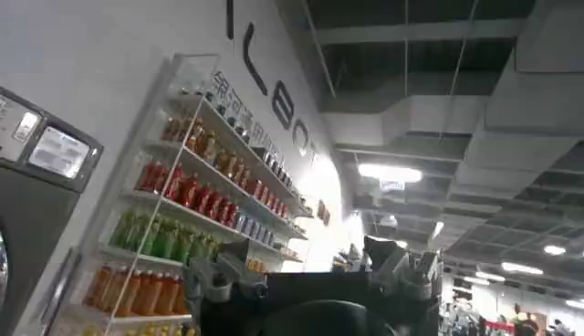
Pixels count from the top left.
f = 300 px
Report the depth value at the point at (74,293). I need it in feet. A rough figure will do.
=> 5ft
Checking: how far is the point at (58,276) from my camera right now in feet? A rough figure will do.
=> 5ft
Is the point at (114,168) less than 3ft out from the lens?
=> No
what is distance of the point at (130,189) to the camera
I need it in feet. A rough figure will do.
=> 6ft
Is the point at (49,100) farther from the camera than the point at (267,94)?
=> No
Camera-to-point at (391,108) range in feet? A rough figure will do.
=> 16ft
